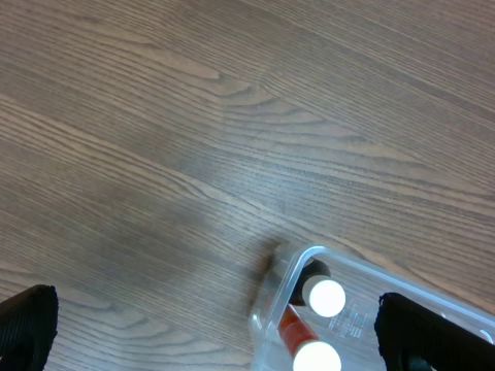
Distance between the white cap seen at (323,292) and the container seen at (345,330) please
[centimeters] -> Looks like 15.7 centimetres.
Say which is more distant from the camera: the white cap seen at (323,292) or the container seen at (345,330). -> The container is farther.
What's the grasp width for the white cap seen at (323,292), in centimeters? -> My estimate is 3.3 centimetres.
